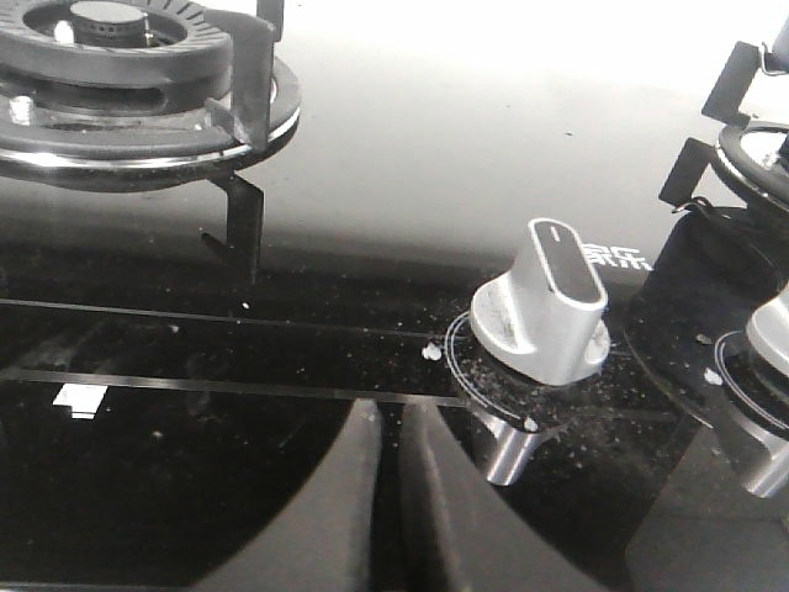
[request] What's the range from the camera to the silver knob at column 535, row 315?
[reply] Roughly 17.2 centimetres.
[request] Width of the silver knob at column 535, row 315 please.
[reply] My estimate is 3.8 centimetres.
